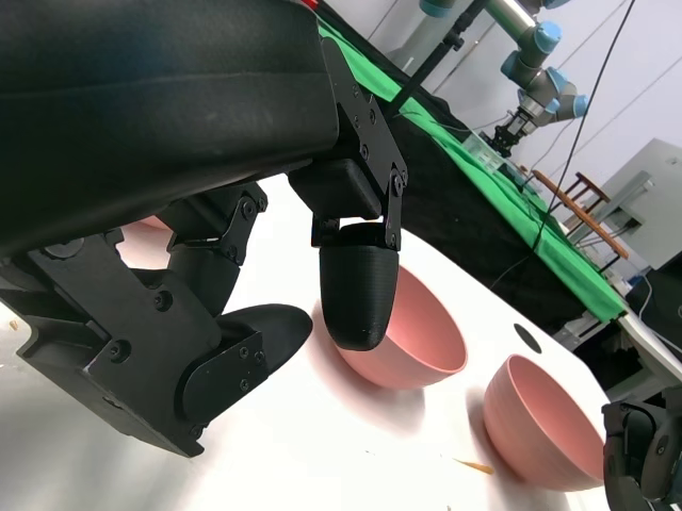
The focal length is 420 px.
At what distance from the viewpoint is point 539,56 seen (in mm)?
1176

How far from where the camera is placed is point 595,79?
6.343ft

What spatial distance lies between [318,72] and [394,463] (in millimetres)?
256

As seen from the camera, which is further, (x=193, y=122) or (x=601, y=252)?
(x=601, y=252)

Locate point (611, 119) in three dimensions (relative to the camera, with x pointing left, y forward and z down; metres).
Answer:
(-1.274, 2.017, -0.655)

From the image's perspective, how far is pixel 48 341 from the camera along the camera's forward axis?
0.267 feet

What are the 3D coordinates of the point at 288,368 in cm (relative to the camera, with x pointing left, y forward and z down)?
(3.7, 27.0, 7.3)

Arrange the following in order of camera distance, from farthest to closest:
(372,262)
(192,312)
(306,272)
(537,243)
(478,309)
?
(537,243)
(478,309)
(306,272)
(372,262)
(192,312)

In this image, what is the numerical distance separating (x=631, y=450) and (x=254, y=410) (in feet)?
0.767

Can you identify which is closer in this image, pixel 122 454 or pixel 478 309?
pixel 122 454

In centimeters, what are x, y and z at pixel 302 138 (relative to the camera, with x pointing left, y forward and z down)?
(0.9, 8.0, -2.2)

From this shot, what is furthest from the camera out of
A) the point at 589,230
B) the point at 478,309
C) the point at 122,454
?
the point at 589,230

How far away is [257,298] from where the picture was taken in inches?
11.88

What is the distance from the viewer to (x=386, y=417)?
298mm

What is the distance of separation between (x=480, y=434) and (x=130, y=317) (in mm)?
353

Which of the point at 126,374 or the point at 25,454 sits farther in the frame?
the point at 25,454

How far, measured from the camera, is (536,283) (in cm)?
106.1

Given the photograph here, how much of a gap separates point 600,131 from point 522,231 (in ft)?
4.724

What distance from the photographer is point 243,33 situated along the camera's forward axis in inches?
2.69

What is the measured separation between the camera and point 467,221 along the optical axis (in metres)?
0.993

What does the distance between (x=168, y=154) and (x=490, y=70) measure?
6.891ft

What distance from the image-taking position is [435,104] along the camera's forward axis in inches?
48.96
